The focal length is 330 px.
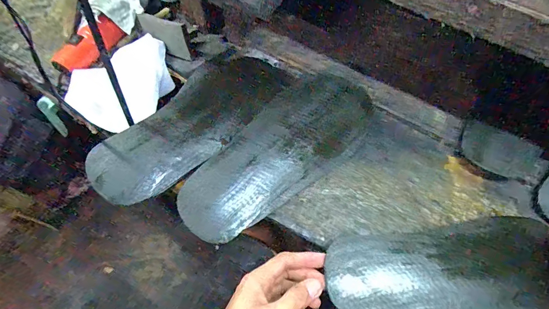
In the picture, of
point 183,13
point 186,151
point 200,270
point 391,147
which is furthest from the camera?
point 200,270

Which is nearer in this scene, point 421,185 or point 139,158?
point 139,158

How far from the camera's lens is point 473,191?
1.411ft

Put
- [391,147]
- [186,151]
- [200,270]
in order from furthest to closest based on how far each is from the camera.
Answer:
[200,270]
[391,147]
[186,151]

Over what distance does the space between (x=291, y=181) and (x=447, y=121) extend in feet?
0.80

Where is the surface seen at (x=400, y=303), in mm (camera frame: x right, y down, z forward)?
(133, 157, 349)

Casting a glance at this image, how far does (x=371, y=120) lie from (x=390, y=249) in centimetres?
17.8

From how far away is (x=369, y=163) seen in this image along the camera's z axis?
17.41 inches

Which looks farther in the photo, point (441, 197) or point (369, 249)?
point (441, 197)

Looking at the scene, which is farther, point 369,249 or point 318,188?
point 318,188

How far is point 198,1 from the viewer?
1.731ft

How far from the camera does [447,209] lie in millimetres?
419

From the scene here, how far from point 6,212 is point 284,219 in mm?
931

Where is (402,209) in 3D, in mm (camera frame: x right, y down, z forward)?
(164, 70, 420)

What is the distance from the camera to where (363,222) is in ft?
1.33

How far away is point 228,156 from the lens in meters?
0.40

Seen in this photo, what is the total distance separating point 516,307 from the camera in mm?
353

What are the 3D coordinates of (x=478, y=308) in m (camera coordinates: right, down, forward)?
(0.217, 0.165, 0.352)

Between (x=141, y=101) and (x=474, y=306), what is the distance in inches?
19.40

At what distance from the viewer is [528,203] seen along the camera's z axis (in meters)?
0.42

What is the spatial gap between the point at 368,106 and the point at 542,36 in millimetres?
203

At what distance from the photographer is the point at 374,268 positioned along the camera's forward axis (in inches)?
14.27

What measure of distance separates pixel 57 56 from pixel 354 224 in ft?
1.54
